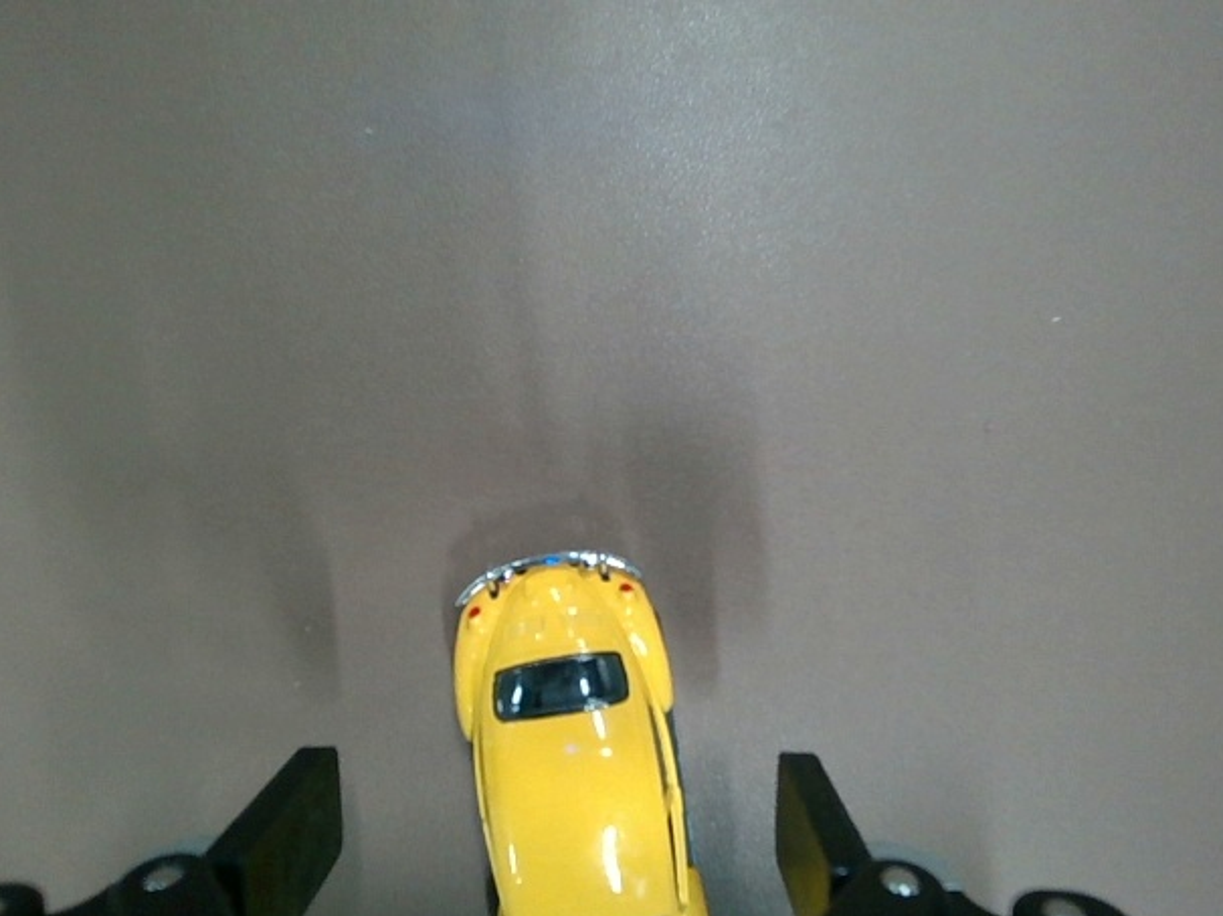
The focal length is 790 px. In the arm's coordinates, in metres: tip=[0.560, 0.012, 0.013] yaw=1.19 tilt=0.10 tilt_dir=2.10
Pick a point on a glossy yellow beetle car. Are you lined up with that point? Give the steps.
Glossy yellow beetle car: at (583, 811)
Spot straight below the gripper: (566, 773)
Offset right in the picture ≈ 0.004 m
Offset up in the picture ≈ -0.002 m
Picture right, in the arm's axes = (cos(yaw), sin(yaw)) = (cos(1.19), sin(1.19)) = (0.372, 0.928)
Picture up, in the arm's axes = (-sin(yaw), cos(yaw)) = (-0.928, 0.372)
Move = offset right * picture right + offset up * picture up = 0.004 * (0.372, 0.928) + (-0.002) * (-0.928, 0.372) = (0.003, 0.003) m
Goal = tip + move = (0.560, 0.012) + (0.003, 0.003) = (0.563, 0.015) m
Length of the move = sqrt(0.003^2 + 0.003^2) = 0.004 m
Lined up (within 0.02 m)? 0.004 < 0.02, so yes
